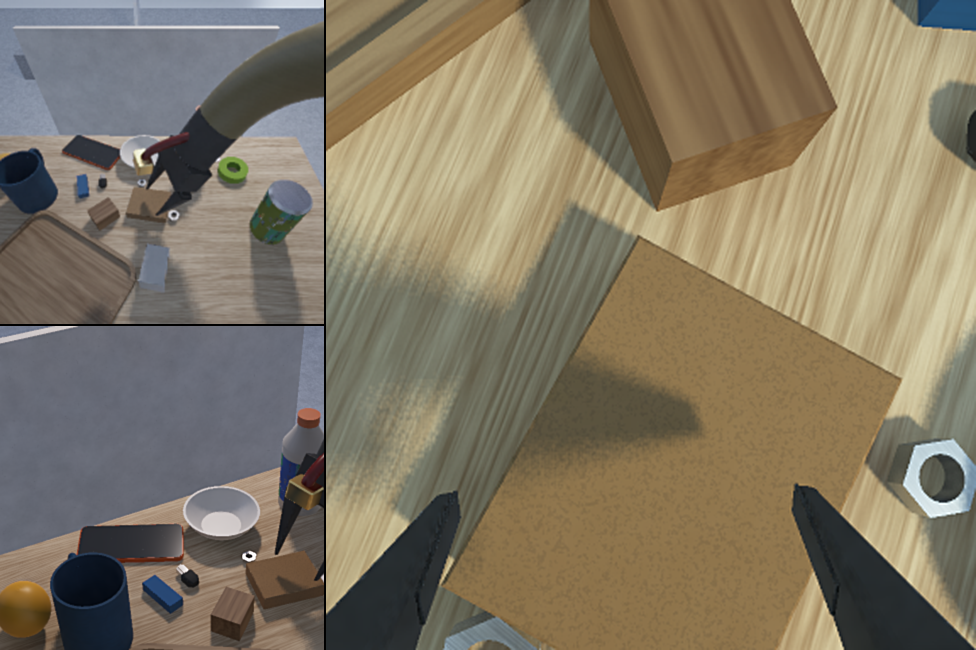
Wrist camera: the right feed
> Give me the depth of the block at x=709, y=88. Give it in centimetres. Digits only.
13.4
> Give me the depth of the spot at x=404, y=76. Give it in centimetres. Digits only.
15.5
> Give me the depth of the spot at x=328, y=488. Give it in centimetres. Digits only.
14.4
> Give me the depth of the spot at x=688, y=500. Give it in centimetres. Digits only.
13.2
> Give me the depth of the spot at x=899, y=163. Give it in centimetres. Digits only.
16.9
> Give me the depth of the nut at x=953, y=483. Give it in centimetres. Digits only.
15.4
